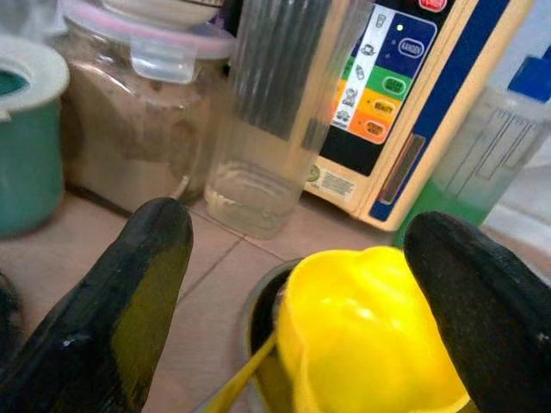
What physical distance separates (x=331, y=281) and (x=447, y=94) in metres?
0.174

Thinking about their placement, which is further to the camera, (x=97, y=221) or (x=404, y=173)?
(x=404, y=173)

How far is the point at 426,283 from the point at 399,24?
0.241m

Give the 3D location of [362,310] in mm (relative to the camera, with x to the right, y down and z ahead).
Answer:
(59, 73, 236)

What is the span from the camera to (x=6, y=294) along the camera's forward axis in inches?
7.08

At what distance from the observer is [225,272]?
266mm

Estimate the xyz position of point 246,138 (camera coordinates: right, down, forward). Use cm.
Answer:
(-2.3, -5.1, 27.3)

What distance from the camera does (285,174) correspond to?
0.299m

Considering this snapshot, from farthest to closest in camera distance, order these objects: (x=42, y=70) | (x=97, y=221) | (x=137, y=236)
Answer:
(x=97, y=221) > (x=42, y=70) > (x=137, y=236)

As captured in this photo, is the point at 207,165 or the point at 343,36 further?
the point at 207,165

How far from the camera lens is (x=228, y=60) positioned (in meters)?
0.253

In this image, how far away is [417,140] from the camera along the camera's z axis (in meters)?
0.293

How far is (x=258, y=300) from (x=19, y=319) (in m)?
0.128

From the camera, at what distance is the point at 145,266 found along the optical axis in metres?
0.067

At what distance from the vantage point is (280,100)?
255mm

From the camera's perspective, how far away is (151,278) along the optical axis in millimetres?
69

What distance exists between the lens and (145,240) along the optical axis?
73 millimetres

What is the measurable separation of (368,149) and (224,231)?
149mm

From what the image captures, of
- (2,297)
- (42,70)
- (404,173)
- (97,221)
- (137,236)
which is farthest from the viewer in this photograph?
(404,173)

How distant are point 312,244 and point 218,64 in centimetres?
17.4

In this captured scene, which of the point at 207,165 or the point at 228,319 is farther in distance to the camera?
the point at 207,165

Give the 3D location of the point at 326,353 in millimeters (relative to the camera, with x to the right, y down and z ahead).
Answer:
(31, 92, 212)

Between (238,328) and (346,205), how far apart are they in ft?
0.558
